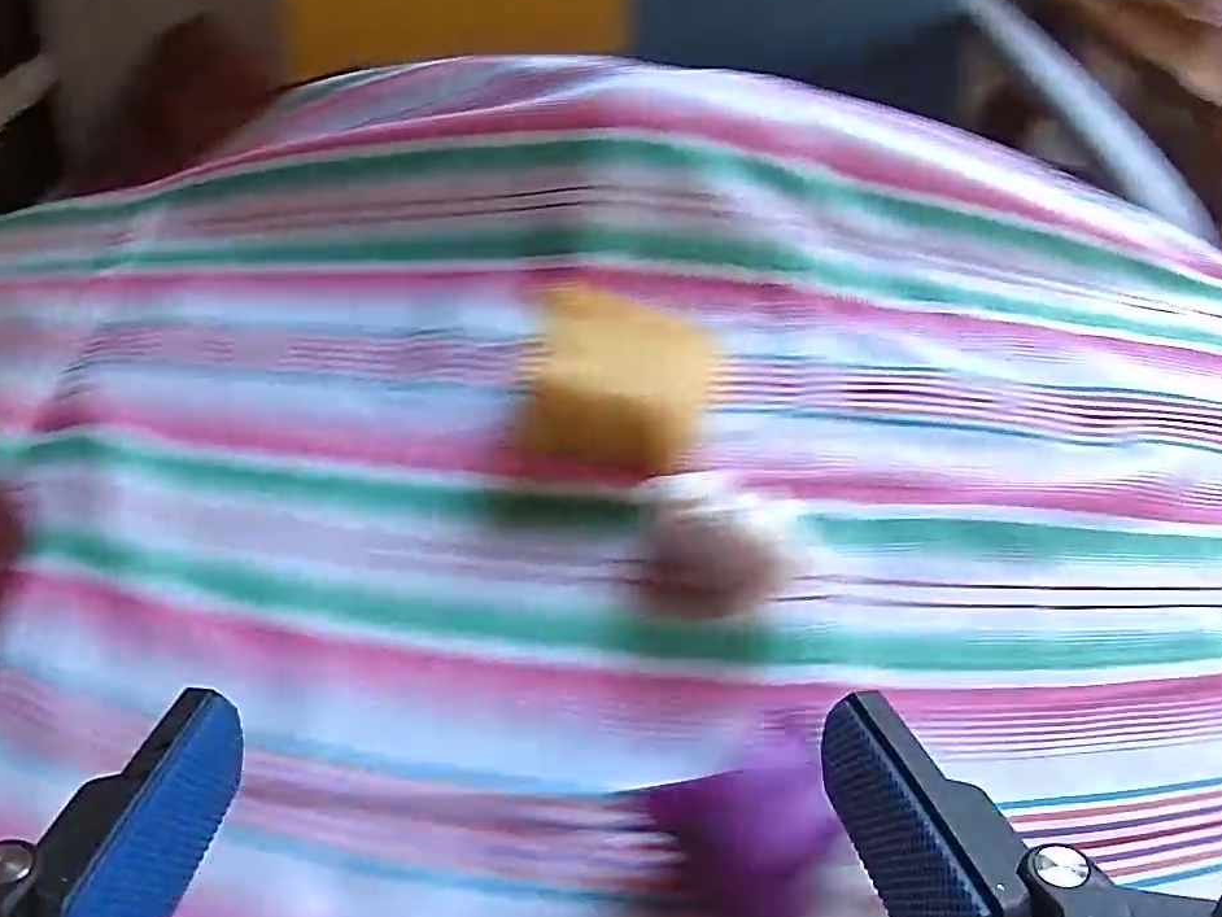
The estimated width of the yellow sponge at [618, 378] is 6.1 cm.
